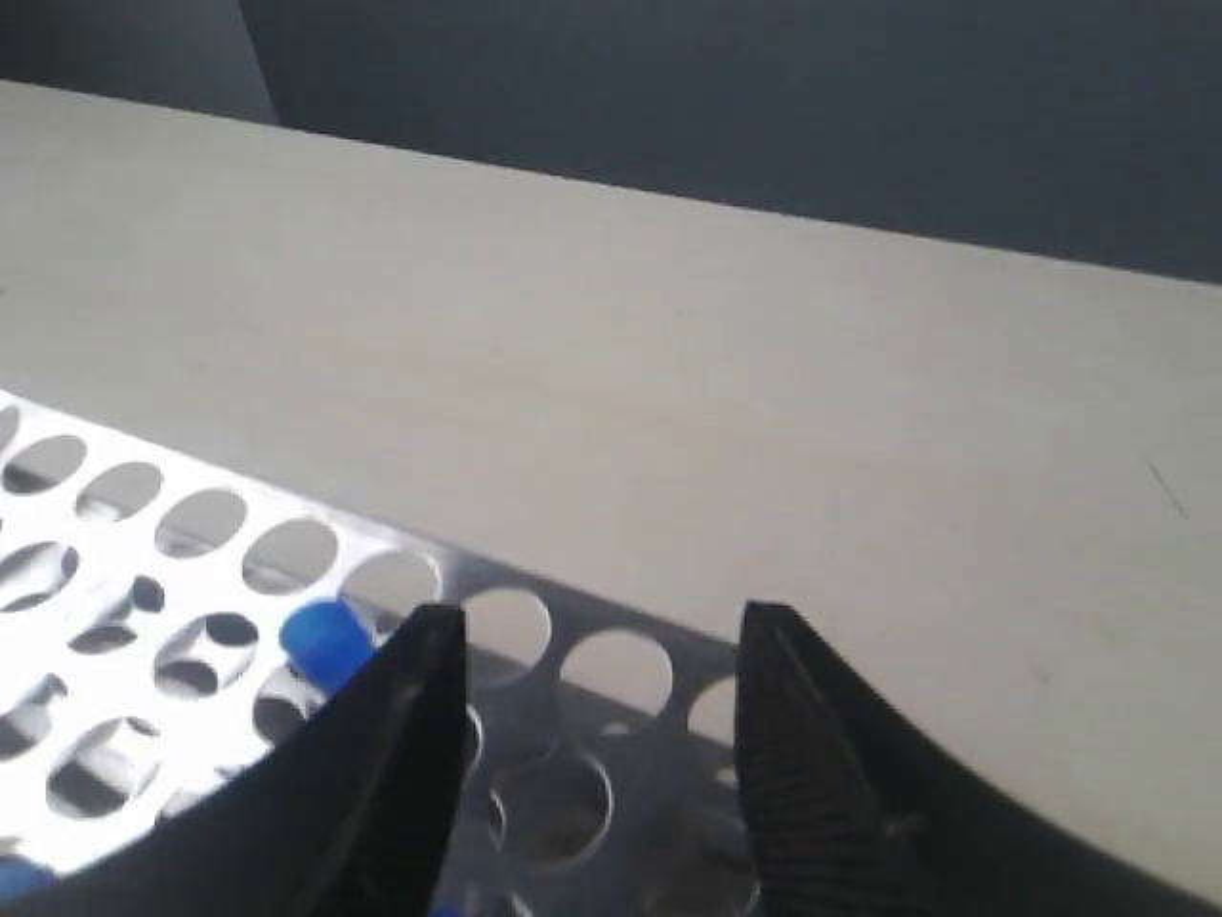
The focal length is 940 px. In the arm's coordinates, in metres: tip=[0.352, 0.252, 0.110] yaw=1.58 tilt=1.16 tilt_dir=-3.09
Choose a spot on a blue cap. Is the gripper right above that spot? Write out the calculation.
Blue cap: pixel (327, 642)
Where the gripper would land: (629, 824)
Gap right in the picture ≈ -0.044 m
Gap up in the picture ≈ 0.015 m
Picture right, in the arm's axes = (cos(yaw), sin(yaw)) = (cos(1.58), sin(1.58)) = (-0.009, 1.000)
Picture up, in the arm's axes = (-sin(yaw), cos(yaw)) = (-1.000, -0.009)
Move = gap right · picture right + gap up · picture up = -0.044 · (-0.009, 1.000) + 0.015 · (-1.000, -0.009) = (-0.015, -0.044) m
Target = tip + move = (0.352, 0.252) + (-0.015, -0.044) = (0.337, 0.208) m
Distance to move = √((-0.015)² + (-0.044)²) = 0.046 m
Lined up (within 0.02 m)? 0.046 ≥ 0.02, so no
